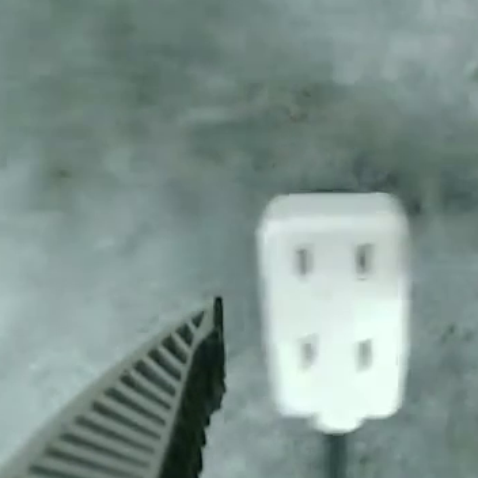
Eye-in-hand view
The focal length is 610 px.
1. Teleop here, how wide is the white socket so I can set the jaws?
0.03 m
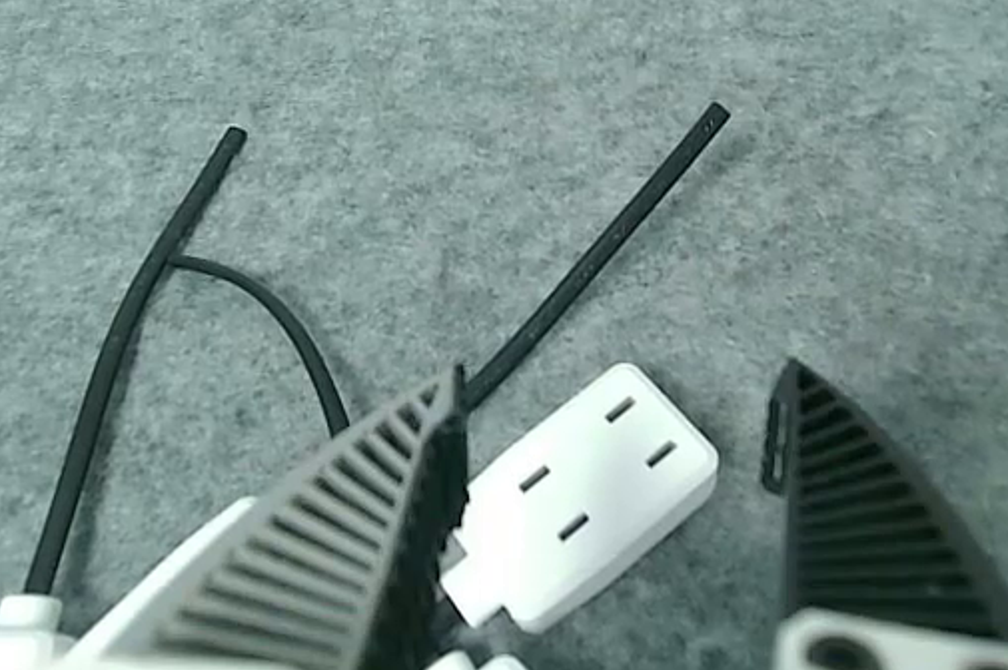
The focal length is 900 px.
2. Teleop here, how wide is the slotted socket so I can set the jaws?
0.03 m
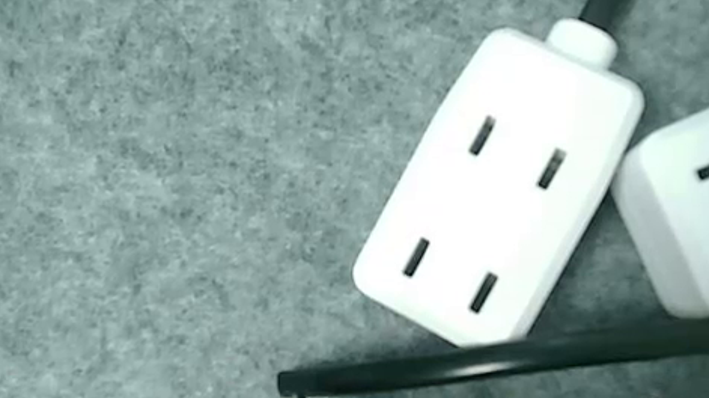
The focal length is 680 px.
3. Teleop here, how wide is the four-slot socket so I can set the jaws?
0.03 m
